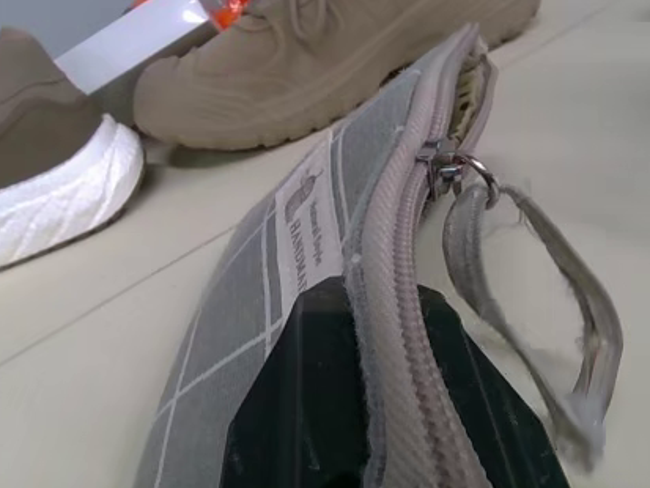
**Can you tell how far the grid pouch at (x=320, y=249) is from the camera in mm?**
about 123 mm

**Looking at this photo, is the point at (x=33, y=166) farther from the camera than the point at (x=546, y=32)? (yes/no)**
no

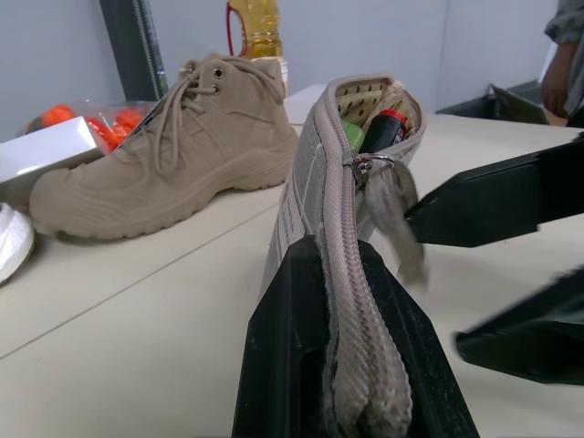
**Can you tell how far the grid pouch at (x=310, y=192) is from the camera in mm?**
about 111 mm

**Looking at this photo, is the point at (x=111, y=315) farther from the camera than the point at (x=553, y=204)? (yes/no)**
yes

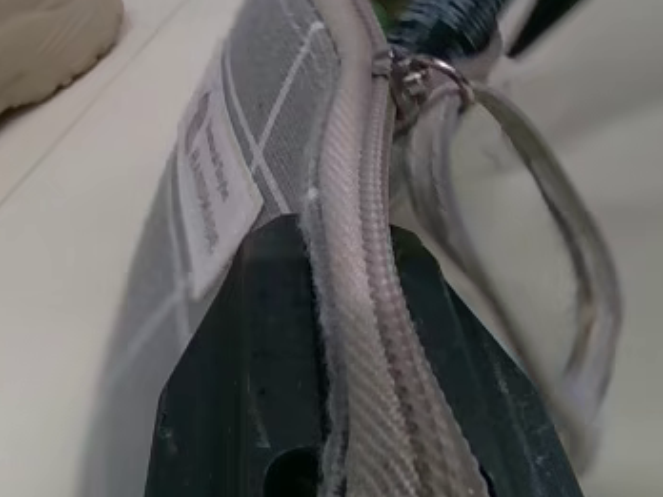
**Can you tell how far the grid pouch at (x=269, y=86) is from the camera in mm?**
about 120 mm

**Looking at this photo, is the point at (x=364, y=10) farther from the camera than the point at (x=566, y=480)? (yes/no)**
yes

